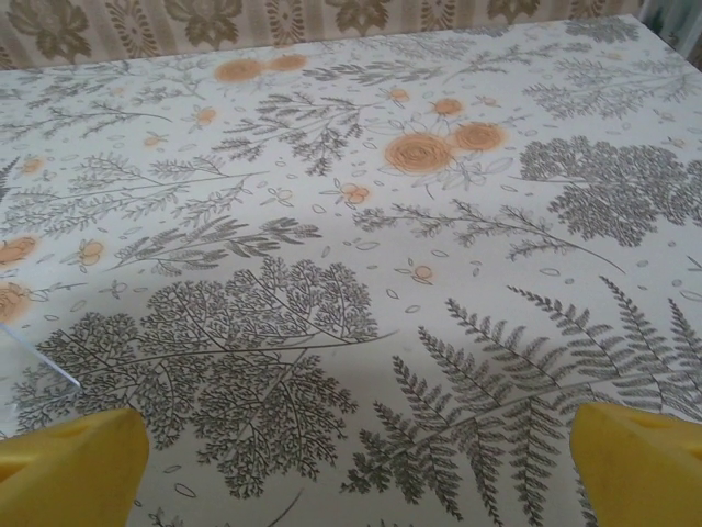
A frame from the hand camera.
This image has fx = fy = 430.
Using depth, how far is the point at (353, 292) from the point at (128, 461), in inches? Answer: 4.9 inches
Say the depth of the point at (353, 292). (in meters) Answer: 0.200 meters
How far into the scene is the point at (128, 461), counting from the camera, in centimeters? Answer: 8.7 centimeters
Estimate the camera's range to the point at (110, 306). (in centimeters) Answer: 20.3 centimeters
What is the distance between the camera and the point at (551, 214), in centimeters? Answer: 22.4 centimeters
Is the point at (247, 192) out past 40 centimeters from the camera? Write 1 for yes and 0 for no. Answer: 0
